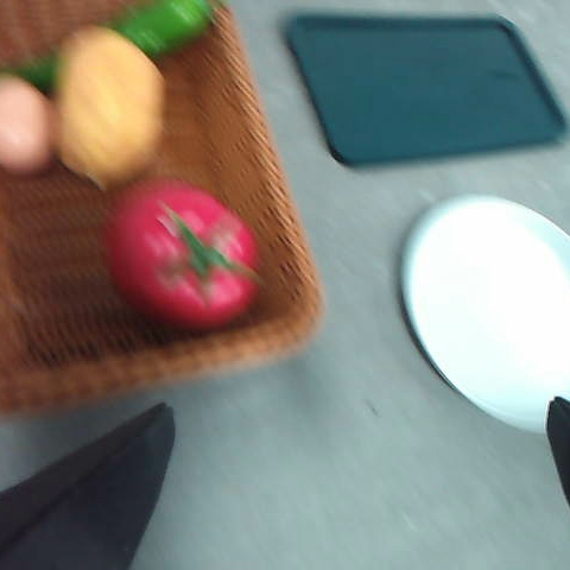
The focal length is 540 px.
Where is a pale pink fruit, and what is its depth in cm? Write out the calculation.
Position in the image: (13, 124)
Edges: (13, 78), (13, 172)
Span in pixels = 172 − 78 = 94 px
Physical span ≈ 5.8 cm
Distance = focal length × physical span ÷ span in pixels = 540 × 5.8 ÷ 94 = 33.3 cm
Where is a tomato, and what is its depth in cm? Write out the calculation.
Position in the image: (182, 254)
Edges: (111, 255), (257, 255)
Span in pixels = 257 − 111 = 146 px
Physical span ≈ 7.8 cm
Distance = focal length × physical span ÷ span in pixels = 540 × 7.8 ÷ 146 = 28.8 cm
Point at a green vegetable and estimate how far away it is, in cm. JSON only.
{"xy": [163, 25], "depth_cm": 37.2}
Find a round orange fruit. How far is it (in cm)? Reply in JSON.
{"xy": [109, 105], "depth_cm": 31.9}
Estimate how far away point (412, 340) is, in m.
0.403
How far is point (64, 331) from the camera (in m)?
0.322
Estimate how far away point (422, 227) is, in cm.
44.4
